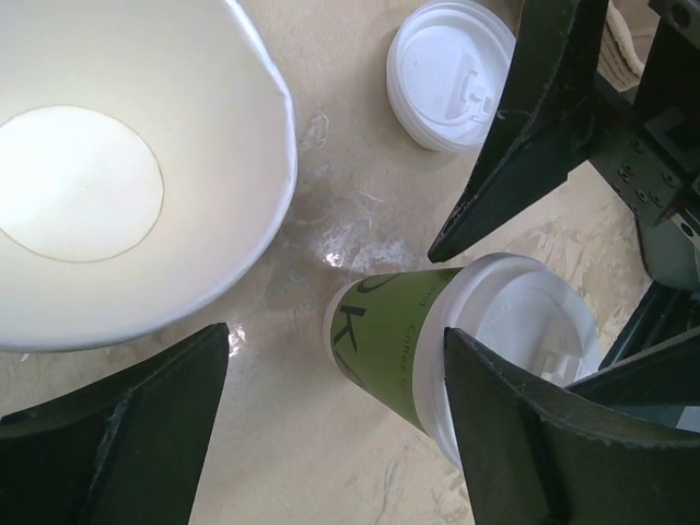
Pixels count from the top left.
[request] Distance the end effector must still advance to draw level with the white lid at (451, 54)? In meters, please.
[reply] 0.205
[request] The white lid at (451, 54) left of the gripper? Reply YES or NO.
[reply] NO
